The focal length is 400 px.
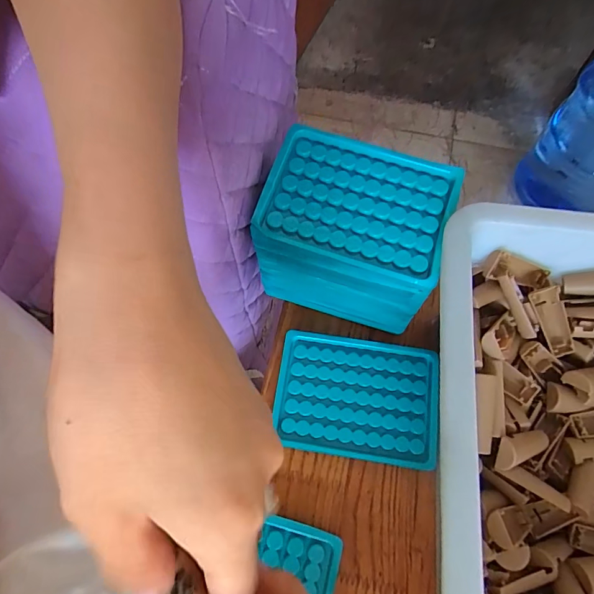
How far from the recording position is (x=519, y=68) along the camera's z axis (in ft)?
3.617

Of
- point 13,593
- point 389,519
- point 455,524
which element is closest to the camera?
point 455,524

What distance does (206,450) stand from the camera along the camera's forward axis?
114 millimetres

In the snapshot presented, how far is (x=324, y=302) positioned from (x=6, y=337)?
23.5cm

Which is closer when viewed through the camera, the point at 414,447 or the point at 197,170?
the point at 197,170

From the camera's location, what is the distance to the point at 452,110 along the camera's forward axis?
112.8 cm

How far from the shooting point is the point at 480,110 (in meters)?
1.114

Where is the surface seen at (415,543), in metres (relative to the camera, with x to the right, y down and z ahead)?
(0.090, 0.185, 0.304)

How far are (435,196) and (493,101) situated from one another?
3.410ft

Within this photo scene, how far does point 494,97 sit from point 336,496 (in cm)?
117.3

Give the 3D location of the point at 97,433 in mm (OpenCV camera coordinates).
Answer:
(-52, 36, 106)

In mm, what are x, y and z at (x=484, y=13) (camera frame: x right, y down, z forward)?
(563, -852, 1214)

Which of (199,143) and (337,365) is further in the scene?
(337,365)

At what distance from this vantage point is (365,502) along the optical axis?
1.033 feet

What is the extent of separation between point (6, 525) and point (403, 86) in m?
1.265

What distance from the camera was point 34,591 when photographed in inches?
10.05

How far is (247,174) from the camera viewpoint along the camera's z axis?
0.283 metres

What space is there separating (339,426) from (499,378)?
129 millimetres

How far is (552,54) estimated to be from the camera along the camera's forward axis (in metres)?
1.166

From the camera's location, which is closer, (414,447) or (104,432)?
(104,432)

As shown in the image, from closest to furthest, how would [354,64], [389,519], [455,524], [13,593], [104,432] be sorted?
[104,432]
[455,524]
[13,593]
[389,519]
[354,64]

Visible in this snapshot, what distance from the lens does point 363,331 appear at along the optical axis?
1.218 ft

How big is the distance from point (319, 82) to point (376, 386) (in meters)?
1.099
